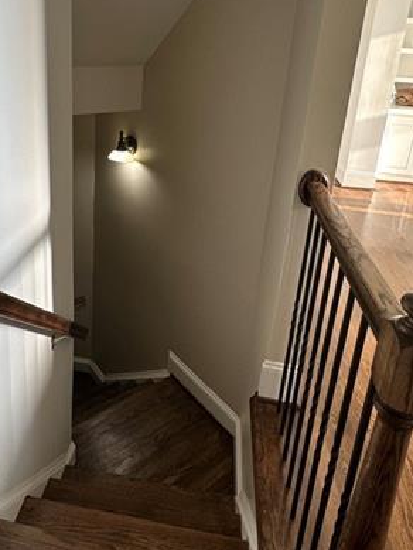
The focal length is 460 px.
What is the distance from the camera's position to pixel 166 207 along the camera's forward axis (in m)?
3.19

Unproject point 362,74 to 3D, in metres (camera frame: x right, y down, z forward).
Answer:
(1.51, -1.96, 4.35)

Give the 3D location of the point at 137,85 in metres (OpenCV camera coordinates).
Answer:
(-0.49, -1.38, 3.10)

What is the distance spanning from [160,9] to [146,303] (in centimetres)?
227

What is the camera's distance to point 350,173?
15.8 feet

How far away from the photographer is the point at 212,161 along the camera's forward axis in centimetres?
253

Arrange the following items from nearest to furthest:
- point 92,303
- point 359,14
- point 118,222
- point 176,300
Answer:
point 359,14, point 176,300, point 118,222, point 92,303

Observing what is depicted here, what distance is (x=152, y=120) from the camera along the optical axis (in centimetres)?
312

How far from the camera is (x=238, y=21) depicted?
208cm

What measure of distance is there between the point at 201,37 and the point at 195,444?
2262 millimetres

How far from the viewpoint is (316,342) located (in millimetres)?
1430

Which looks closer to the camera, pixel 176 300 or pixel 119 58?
pixel 119 58

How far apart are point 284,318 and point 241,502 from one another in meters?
0.86

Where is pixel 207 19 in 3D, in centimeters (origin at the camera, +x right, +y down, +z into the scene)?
(1, -140, 231)

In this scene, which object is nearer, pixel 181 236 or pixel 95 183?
pixel 181 236

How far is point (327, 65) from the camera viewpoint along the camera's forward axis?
148 cm

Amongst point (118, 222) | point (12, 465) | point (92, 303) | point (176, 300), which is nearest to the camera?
point (12, 465)

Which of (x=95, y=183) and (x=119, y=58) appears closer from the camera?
(x=119, y=58)

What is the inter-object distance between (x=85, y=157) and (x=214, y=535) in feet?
10.4

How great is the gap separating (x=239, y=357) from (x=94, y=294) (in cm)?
253

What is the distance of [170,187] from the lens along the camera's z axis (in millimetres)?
3068

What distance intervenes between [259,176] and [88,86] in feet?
4.77

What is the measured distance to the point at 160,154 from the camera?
309 centimetres
